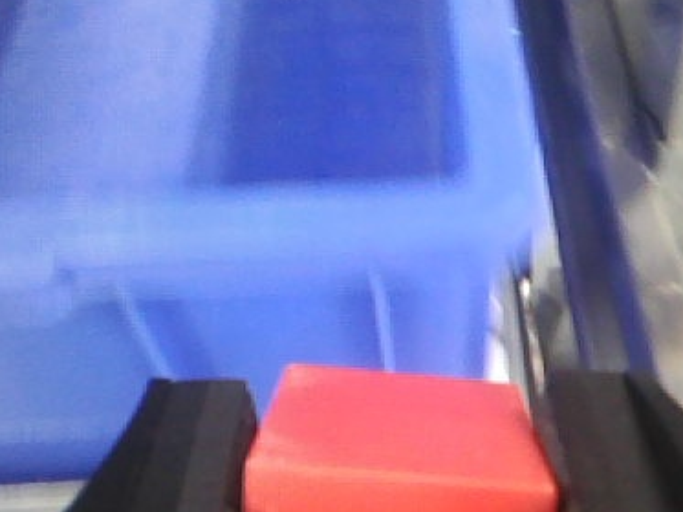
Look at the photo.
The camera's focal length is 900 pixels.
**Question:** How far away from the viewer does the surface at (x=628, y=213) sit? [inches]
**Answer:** 17.0 in.

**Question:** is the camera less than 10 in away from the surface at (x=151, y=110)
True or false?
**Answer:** False.

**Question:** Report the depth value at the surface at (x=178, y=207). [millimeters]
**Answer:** 224 mm.

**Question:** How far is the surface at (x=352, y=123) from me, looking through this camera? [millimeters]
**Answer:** 477 mm.

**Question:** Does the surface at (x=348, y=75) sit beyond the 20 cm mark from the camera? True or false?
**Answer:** True.

